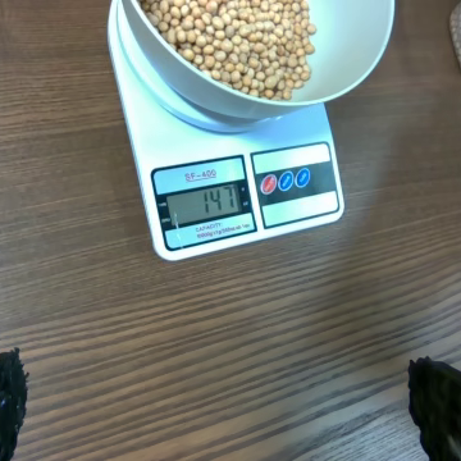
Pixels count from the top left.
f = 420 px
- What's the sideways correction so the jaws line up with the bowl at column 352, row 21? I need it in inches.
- right 3.2 in
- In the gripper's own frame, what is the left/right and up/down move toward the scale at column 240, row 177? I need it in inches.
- right 0.3 in and down 0.9 in
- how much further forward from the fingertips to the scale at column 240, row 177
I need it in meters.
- 0.210 m
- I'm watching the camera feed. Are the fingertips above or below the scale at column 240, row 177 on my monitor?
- below
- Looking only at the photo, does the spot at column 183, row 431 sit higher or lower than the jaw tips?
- lower
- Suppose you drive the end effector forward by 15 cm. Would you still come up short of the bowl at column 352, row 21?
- yes
